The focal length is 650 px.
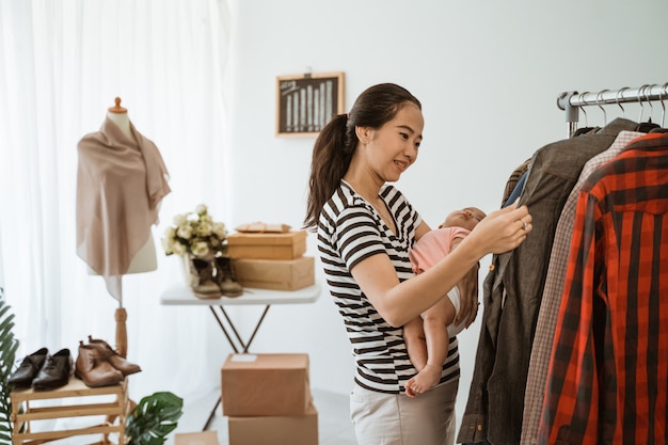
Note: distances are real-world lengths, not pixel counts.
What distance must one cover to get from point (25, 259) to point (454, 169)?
6.83ft

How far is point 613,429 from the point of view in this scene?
1.18 meters

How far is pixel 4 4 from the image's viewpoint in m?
2.72

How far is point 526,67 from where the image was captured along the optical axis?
10.3 ft

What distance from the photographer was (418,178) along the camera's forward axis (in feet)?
11.4

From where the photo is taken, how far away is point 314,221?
1.71 m

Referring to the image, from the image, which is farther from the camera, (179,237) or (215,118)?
(215,118)

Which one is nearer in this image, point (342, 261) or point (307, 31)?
point (342, 261)

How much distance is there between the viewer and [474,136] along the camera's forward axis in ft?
10.9

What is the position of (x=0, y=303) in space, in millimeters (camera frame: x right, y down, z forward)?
(-1220, 297, 2393)

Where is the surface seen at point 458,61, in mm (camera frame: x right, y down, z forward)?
(632, -819, 3322)

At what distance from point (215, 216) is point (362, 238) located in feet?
8.63

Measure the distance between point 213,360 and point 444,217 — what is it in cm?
176

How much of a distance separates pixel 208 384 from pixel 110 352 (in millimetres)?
1494

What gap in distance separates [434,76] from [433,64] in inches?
2.4

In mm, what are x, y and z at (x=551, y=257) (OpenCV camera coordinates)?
(423, 69, 1274)

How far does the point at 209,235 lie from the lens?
3.01m

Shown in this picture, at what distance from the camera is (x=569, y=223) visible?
126 cm

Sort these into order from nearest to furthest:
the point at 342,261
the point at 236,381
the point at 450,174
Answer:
the point at 342,261
the point at 236,381
the point at 450,174

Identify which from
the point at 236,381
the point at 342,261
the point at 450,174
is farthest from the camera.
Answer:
the point at 450,174

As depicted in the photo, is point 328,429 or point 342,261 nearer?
point 342,261

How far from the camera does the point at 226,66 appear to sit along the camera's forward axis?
156 inches

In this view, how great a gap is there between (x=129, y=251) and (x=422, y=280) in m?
1.80
